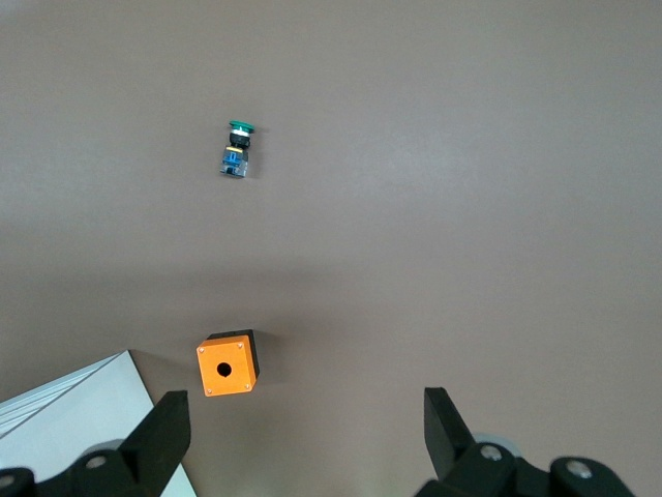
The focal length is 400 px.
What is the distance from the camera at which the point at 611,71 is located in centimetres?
59.4

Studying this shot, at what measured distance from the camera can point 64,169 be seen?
628mm

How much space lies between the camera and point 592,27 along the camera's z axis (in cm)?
58.7

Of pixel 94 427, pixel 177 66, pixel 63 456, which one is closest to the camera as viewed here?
pixel 63 456

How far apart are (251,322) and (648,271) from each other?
25.04 inches

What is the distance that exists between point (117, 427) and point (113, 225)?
30.4cm

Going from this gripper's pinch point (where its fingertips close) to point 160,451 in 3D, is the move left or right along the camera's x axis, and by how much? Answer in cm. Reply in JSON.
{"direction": "left", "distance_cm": 4.4}

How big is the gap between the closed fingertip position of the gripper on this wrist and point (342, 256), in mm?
475

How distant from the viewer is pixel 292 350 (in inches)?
25.79

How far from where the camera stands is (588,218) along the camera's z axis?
2.033 feet

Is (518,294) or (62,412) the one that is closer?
(62,412)

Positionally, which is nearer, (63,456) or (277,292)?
(63,456)

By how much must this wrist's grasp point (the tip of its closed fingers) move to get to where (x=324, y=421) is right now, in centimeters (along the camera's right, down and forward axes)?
(-0.4, 22.8, 50.5)

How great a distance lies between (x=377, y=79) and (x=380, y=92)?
0.80 inches

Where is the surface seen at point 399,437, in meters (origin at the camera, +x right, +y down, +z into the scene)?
(0.111, 0.314, 0.669)

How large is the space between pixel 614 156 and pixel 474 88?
0.241 meters

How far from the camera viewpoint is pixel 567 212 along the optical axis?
2.032ft

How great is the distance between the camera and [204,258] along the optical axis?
25.21 inches

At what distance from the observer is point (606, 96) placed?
1.962ft

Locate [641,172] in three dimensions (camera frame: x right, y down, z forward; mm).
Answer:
(474, -120, 609)

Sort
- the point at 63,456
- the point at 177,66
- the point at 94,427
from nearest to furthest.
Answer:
the point at 63,456
the point at 94,427
the point at 177,66

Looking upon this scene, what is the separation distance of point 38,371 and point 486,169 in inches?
31.62

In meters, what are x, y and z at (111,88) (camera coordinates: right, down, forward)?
(-0.343, -0.249, 0.612)

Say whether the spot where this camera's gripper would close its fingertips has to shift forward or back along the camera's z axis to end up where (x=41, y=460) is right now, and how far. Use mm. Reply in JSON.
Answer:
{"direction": "forward", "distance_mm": 267}

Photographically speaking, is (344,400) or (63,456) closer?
(63,456)

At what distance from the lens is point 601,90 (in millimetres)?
597

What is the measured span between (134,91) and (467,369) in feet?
2.247
